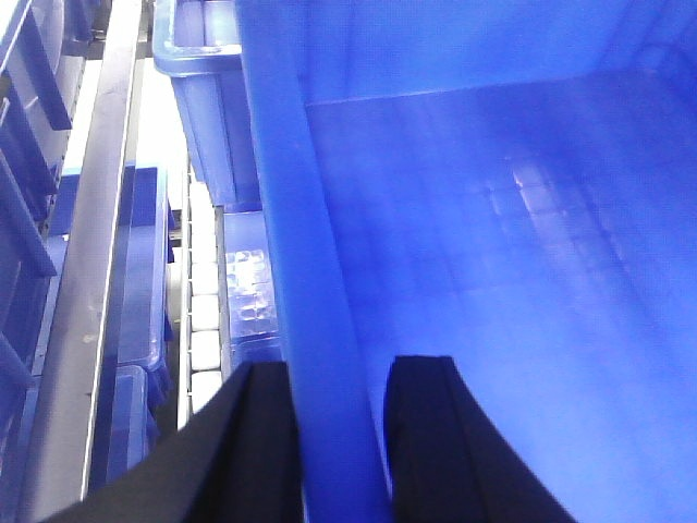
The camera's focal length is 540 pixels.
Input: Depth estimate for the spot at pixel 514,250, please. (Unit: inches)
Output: 12.5 inches.
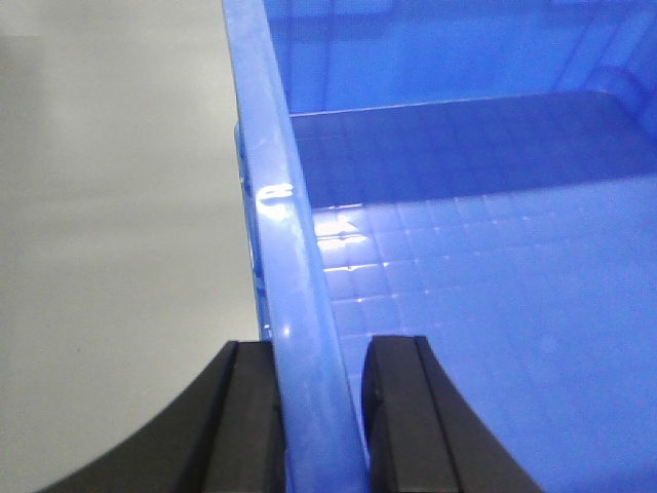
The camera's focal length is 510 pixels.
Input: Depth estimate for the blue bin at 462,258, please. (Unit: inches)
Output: 12.4 inches.
